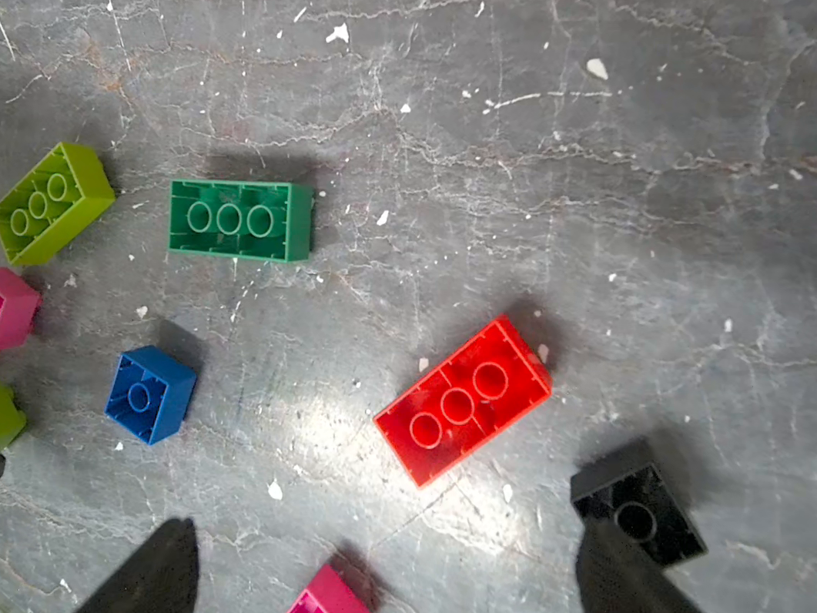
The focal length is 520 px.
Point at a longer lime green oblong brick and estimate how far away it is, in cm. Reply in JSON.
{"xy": [60, 197], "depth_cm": 26.7}
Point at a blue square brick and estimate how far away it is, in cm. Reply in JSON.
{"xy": [153, 380], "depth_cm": 25.6}
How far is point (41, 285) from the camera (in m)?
0.303
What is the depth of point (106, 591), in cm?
6.8
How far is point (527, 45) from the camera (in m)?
0.210
